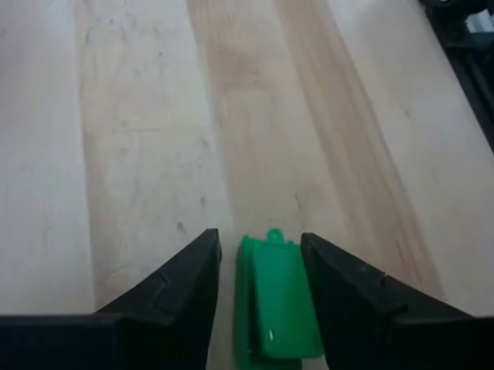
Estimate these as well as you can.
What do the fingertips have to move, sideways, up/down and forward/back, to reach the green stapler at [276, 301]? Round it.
Right by 0 centimeters, down by 0 centimeters, back by 2 centimeters

